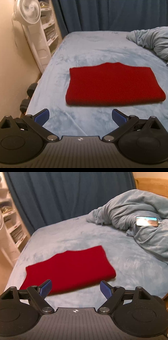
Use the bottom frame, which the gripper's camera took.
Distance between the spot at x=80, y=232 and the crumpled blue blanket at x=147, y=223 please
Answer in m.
0.637 m
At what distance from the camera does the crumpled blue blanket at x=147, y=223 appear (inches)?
19.9 in
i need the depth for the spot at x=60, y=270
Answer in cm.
52.3 cm
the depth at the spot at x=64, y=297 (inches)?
16.0 in
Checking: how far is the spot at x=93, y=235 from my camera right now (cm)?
84.5 cm
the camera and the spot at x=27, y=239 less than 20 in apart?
no
